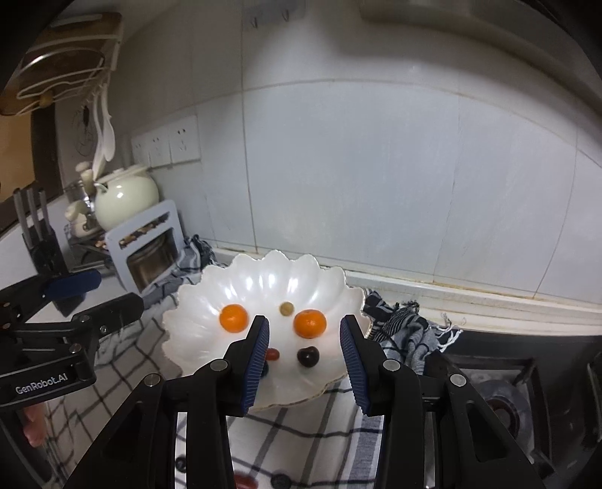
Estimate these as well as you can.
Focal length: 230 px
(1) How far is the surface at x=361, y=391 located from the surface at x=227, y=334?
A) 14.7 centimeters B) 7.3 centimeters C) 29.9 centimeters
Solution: C
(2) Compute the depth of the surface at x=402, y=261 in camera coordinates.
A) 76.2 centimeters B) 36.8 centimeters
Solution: B
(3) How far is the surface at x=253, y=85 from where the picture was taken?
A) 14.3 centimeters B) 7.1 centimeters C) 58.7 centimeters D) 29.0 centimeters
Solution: D
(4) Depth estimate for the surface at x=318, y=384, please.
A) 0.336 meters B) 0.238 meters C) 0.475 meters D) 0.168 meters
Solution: B
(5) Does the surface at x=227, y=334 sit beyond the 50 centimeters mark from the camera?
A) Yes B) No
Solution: B
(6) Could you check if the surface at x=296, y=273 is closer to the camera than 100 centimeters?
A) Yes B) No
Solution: A
